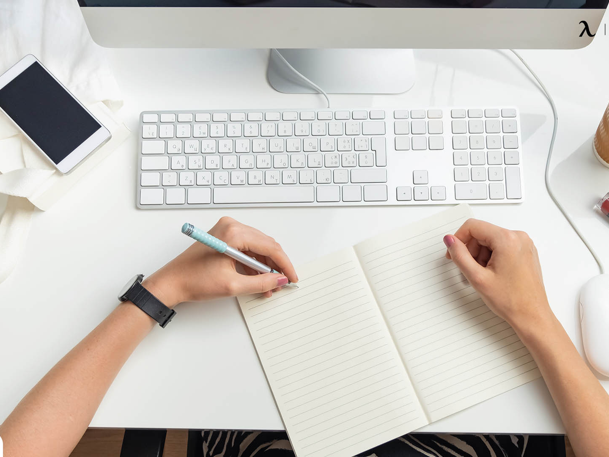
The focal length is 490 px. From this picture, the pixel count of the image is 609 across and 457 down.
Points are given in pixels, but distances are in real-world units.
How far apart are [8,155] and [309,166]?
404 millimetres

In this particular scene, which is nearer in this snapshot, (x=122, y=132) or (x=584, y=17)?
(x=584, y=17)

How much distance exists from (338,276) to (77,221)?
0.38 meters

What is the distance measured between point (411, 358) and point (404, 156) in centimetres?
28

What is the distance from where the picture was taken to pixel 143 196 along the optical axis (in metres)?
0.71

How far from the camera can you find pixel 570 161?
698mm

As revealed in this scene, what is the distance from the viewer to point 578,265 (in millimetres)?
653

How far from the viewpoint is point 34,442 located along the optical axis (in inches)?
23.5

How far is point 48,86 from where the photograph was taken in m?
0.70

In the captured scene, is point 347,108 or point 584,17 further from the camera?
point 347,108

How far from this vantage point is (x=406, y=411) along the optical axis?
24.0 inches

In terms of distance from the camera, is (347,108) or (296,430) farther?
(347,108)

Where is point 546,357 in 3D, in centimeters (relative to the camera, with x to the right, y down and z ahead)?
(29, 16, 58)

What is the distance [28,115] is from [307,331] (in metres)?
0.48

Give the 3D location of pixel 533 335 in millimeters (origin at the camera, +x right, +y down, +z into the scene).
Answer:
(283, 132, 591)

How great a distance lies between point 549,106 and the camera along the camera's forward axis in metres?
0.73

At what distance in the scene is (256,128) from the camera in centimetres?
71

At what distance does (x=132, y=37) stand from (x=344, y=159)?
320mm

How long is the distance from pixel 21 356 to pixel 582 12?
837 millimetres

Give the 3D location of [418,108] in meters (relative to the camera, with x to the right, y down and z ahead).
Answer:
(0.17, -0.18, 0.71)

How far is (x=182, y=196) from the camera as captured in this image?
0.70 meters
